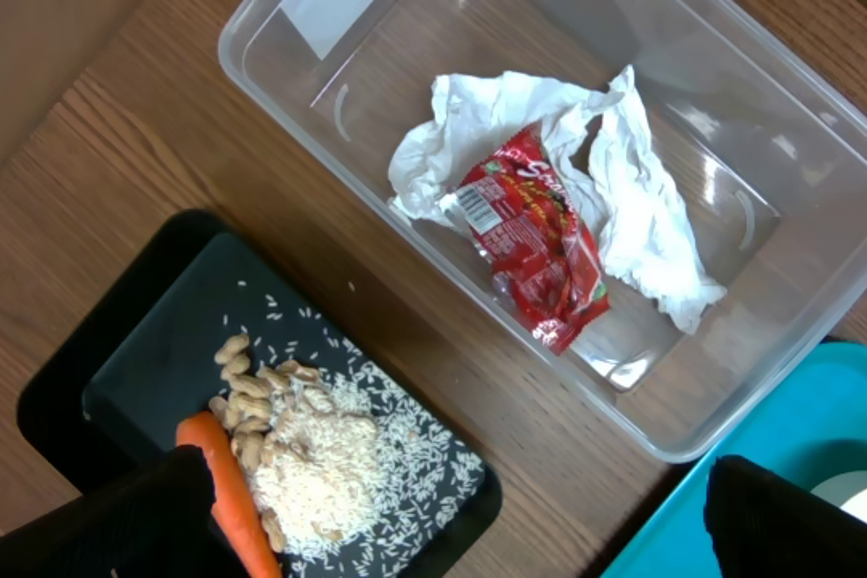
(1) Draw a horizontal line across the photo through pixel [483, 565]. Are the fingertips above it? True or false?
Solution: true
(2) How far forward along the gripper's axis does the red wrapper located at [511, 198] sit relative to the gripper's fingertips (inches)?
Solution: 8.6
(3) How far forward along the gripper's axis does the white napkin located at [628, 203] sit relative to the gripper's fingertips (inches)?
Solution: 9.3
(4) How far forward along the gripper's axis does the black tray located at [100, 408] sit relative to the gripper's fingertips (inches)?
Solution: 8.5
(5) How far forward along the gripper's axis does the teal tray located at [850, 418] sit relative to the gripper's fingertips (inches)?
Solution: 7.6
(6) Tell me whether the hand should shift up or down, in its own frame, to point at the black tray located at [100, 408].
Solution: down
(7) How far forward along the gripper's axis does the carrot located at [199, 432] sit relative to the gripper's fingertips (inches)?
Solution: 7.3
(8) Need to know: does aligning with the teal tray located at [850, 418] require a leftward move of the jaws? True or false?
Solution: false
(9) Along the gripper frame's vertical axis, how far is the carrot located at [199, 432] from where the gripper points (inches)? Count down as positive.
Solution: 6.1
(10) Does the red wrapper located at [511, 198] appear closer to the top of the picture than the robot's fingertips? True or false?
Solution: true
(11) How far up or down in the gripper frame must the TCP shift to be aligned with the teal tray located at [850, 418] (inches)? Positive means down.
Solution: 5.9
